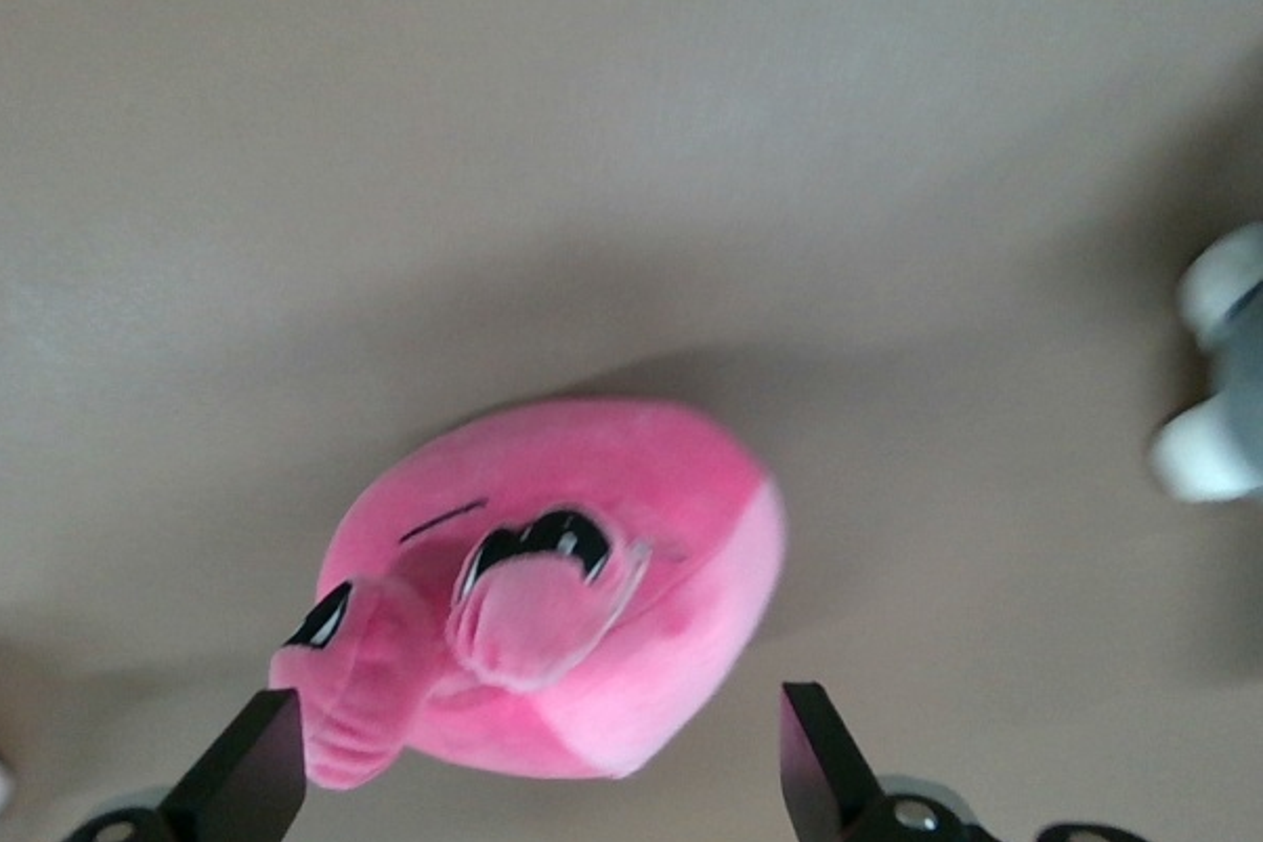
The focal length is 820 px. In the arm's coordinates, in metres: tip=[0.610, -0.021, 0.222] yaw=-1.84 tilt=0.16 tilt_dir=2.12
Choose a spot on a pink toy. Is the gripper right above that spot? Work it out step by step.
Pink toy: pixel (552, 580)
Going straight down, the gripper lands at: (580, 566)
Error right in the image: about -0.007 m
Error up in the image: about -0.002 m
Image right, in the arm's axes = (cos(yaw), sin(yaw)) = (cos(-1.84), sin(-1.84)) = (-0.266, -0.964)
Image up, in the arm's axes = (-sin(yaw), cos(yaw)) = (0.964, -0.266)
Move = error right * image right + error up * image up = -0.007 * (-0.266, -0.964) + (-0.002) * (0.964, -0.266) = (0.000, 0.007) m
Target = tip + move = (0.610, -0.021) + (0.000, 0.007) = (0.610, -0.014) m
Length of the move = sqrt(0.000^2 + 0.007^2) = 0.007 m
Lined up (within 0.02 m)? 0.007 < 0.02, so yes
